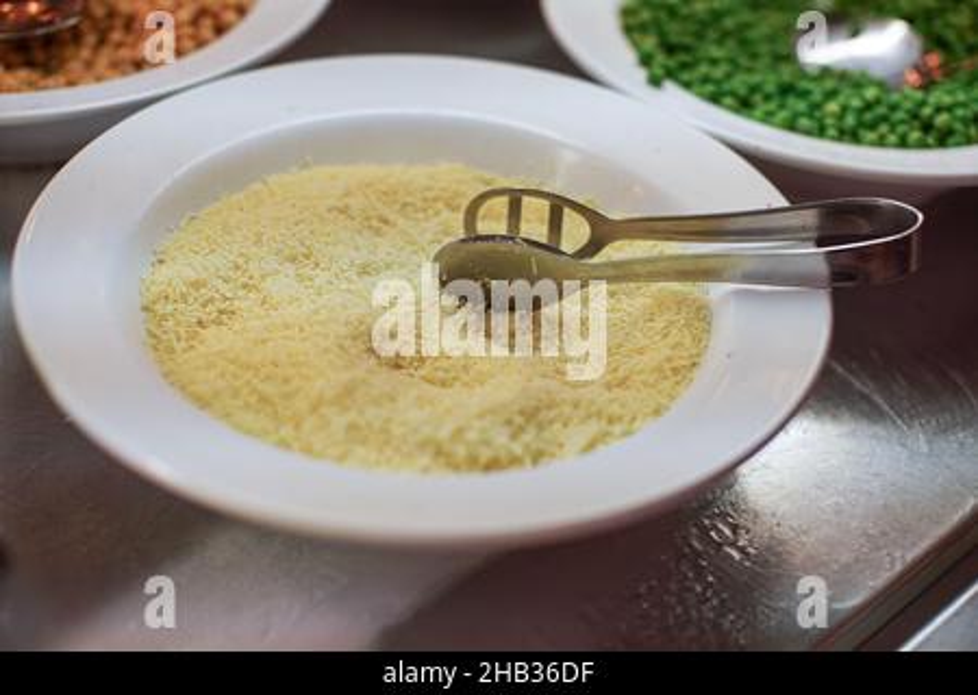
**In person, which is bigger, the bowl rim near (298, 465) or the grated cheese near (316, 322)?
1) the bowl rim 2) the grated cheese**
1

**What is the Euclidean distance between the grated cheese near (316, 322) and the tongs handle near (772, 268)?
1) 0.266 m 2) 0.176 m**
2

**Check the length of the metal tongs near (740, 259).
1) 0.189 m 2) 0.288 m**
1

